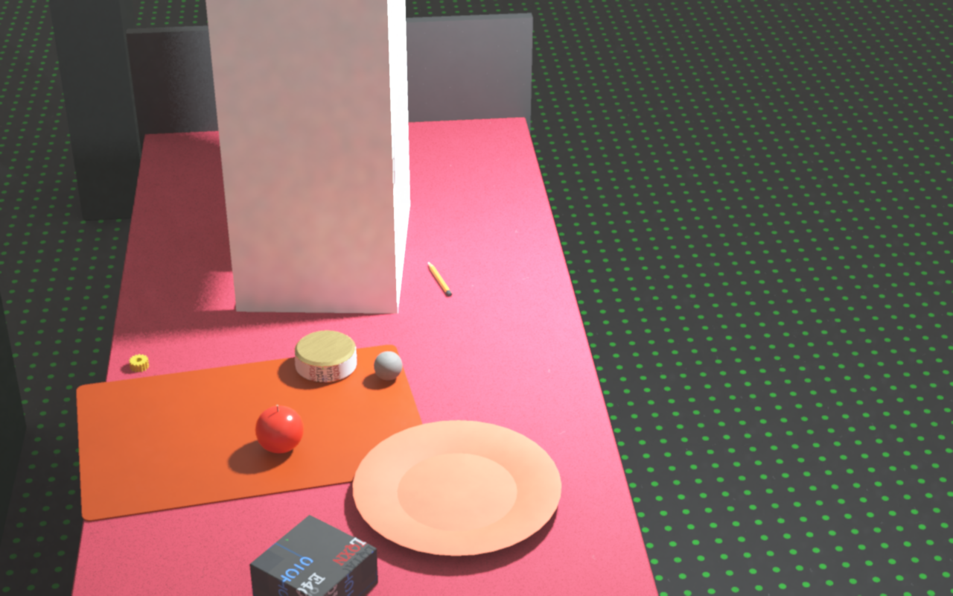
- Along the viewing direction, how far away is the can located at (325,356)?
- Approximately 2.18 m
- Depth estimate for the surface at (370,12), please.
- Approximately 2.08 m
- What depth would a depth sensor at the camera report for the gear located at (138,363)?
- Approximately 2.21 m
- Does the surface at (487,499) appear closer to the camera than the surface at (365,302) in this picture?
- Yep
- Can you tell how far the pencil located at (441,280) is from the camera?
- Approximately 2.40 m
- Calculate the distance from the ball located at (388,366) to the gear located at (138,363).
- Approximately 0.35 m
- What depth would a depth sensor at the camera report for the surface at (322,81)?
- Approximately 2.13 m
